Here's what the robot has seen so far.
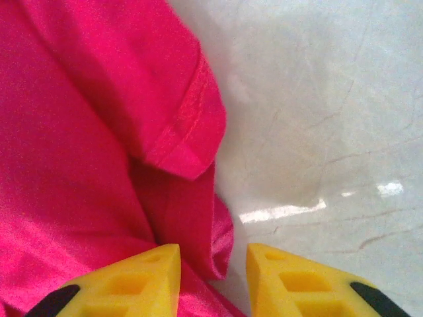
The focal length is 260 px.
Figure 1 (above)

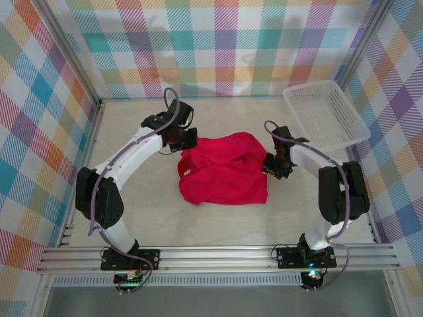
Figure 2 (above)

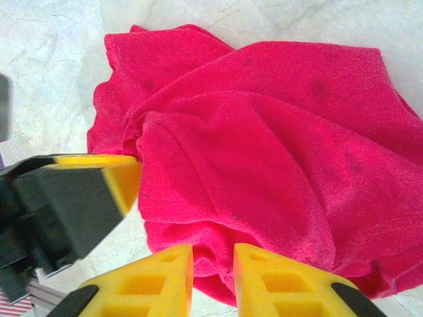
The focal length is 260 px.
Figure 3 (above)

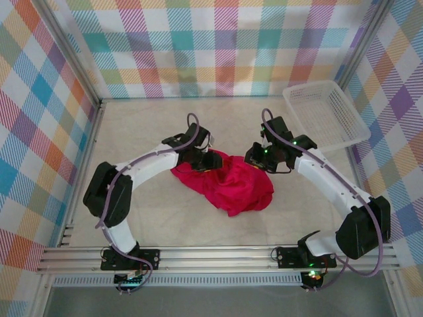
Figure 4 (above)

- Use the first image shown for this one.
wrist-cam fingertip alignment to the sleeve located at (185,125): 0.4 inches to the left, 1.7 inches up
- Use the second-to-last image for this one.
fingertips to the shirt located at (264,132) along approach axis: 3.5 inches
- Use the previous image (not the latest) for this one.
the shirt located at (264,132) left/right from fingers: 1.3 inches to the right
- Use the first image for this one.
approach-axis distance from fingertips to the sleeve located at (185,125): 0.8 inches
